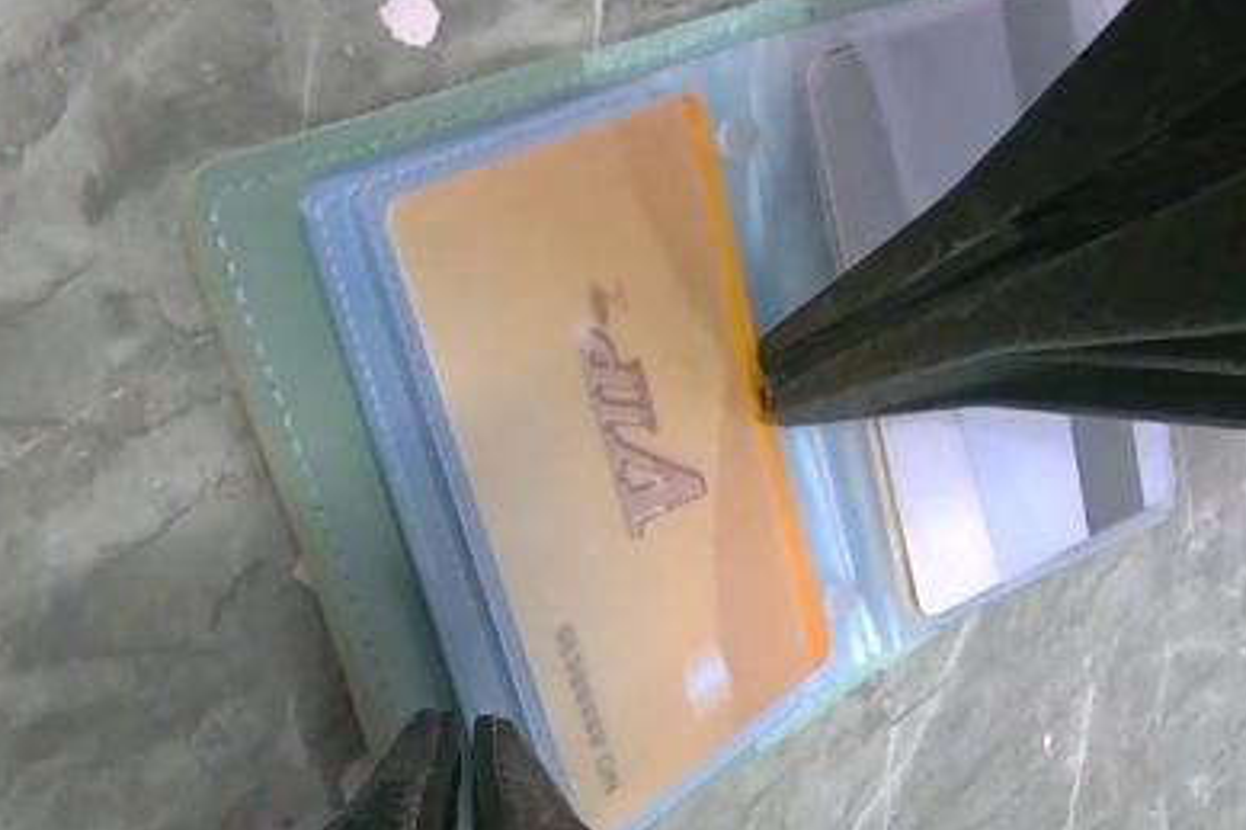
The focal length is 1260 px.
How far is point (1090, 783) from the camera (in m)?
0.244
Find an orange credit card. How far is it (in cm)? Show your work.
Position in the image: (574, 267)
Edges: (538, 147), (727, 740)
Span in pixels = sqrt((727 - 538)^2 + (740 - 147)^2) = 622 px
Real span: about 8.5 cm
Depth = focal length * real span / span in pixels = 1260 * 8.5 / 622 = 17.2 cm
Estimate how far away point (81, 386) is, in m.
0.139
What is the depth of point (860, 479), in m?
0.189
